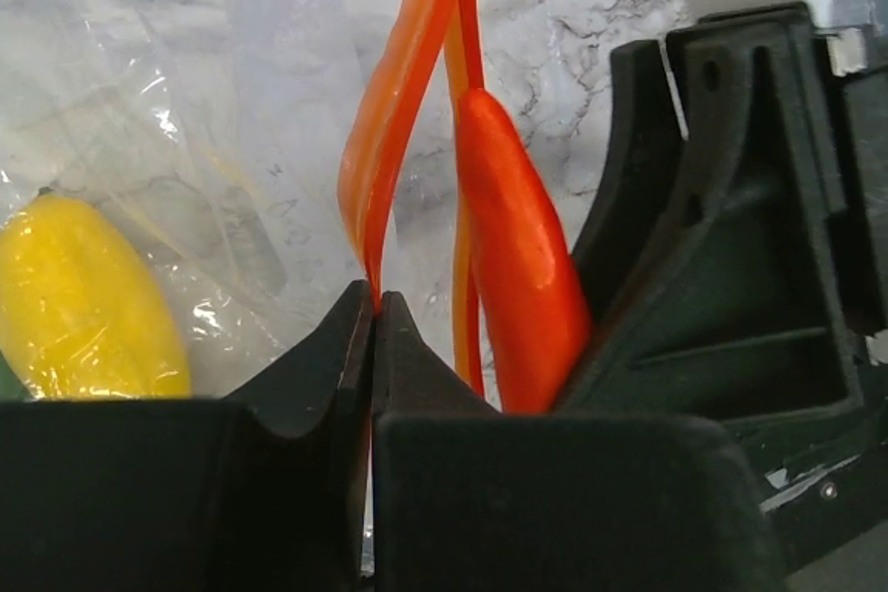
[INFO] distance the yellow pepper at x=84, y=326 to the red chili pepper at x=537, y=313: 17.3 centimetres
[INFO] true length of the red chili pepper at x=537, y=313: 9.0 centimetres
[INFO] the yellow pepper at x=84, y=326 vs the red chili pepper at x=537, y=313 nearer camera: the red chili pepper
